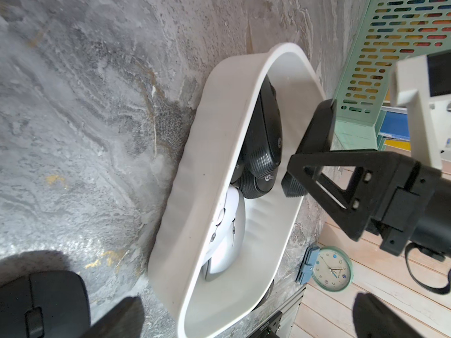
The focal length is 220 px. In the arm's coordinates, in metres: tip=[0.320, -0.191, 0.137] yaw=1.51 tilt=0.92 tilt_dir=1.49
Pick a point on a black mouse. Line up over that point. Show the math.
Black mouse: pixel (16, 328)
Going straight down, the gripper lands at: (112, 201)
Error right in the picture ≈ -0.068 m
Error up in the picture ≈ -0.039 m
Picture right, in the arm's axes = (cos(yaw), sin(yaw)) = (cos(1.51), sin(1.51)) = (0.061, 0.998)
Picture up, in the arm's axes = (-sin(yaw), cos(yaw)) = (-0.998, 0.061)
Move = error right * picture right + error up * picture up = -0.068 * (0.061, 0.998) + (-0.039) * (-0.998, 0.061) = (0.035, -0.070) m
Goal = tip + move = (0.320, -0.191) + (0.035, -0.070) = (0.355, -0.261) m
Length of the move = sqrt(0.035^2 + (-0.070)^2) = 0.078 m
Lined up to begin with (within 0.02 m)? 0.078 >= 0.02, so no
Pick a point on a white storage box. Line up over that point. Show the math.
White storage box: pixel (205, 306)
Going straight down, the gripper lands at: (112, 201)
Error right in the picture ≈ 0.038 m
Error up in the picture ≈ -0.121 m
Picture right, in the arm's axes = (cos(yaw), sin(yaw)) = (cos(1.51), sin(1.51)) = (0.061, 0.998)
Picture up, in the arm's axes = (-sin(yaw), cos(yaw)) = (-0.998, 0.061)
Move = error right * picture right + error up * picture up = 0.038 * (0.061, 0.998) + (-0.121) * (-0.998, 0.061) = (0.123, 0.031) m
Goal = tip + move = (0.320, -0.191) + (0.123, 0.031) = (0.443, -0.160) m
Length of the move = sqrt(0.123^2 + 0.031^2) = 0.127 m
Lined up to begin with (within 0.02 m)? 0.127 >= 0.02, so no
